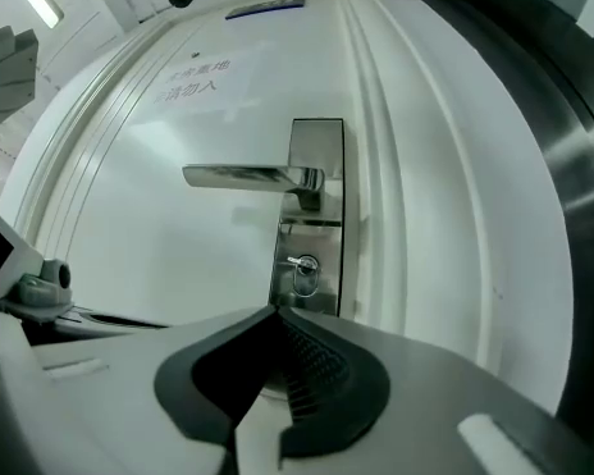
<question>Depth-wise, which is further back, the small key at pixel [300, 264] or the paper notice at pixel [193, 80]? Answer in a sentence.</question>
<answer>It's the paper notice.</answer>
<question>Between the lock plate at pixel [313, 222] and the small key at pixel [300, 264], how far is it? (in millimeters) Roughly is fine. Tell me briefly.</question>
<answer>Best guess: 43 millimeters.</answer>
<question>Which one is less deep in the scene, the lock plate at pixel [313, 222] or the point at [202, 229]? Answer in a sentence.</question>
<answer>The lock plate at pixel [313, 222] is nearer the lens.</answer>
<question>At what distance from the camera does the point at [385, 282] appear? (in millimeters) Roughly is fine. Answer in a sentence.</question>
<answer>It's 151 millimeters away.</answer>
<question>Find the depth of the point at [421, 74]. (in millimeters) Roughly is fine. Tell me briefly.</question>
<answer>Looks like 173 millimeters.</answer>
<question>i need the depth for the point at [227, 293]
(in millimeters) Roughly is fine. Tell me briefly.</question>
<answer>About 200 millimeters from the camera.</answer>
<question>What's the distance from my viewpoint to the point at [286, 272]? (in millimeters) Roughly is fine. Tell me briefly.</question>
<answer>Depth: 186 millimeters.</answer>
